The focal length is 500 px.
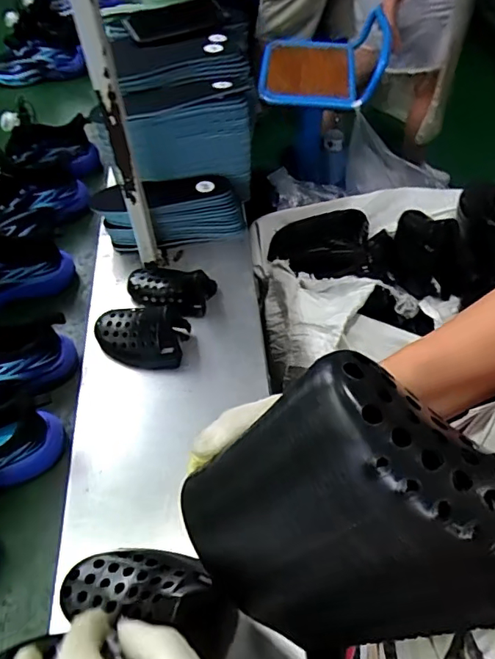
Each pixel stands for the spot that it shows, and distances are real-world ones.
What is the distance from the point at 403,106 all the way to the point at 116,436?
192.0 centimetres

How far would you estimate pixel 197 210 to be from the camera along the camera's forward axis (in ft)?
2.460

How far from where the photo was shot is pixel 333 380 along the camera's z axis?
0.220m

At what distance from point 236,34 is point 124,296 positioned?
0.478 meters

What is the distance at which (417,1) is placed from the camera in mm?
1455

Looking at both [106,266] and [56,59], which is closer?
[106,266]

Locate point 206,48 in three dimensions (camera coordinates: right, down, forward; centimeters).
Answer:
(-6.1, -42.1, 75.2)

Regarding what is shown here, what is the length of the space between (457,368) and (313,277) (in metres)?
0.526

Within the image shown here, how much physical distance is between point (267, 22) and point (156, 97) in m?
1.656

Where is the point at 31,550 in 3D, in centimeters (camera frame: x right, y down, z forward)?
(-22.9, 23.5, 53.6)

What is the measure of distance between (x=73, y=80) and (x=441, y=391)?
105.5 cm

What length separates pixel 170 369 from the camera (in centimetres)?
64.4

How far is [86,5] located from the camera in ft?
1.506

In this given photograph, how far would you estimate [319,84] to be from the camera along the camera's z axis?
1.551 m

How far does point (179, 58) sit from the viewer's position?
731 millimetres

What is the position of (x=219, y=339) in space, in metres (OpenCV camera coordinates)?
(-0.038, 0.013, 0.681)

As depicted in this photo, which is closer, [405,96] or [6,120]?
[6,120]

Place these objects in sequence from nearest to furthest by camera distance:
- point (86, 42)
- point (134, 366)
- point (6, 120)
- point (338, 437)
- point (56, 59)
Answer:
point (338, 437), point (86, 42), point (134, 366), point (6, 120), point (56, 59)

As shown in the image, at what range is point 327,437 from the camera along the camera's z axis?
217mm

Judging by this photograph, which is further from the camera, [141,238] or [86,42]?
[141,238]

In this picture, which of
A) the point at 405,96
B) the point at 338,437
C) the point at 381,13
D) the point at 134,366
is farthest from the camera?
the point at 405,96

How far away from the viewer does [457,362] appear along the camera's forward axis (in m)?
0.343

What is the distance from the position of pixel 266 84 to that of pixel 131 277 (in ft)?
3.198
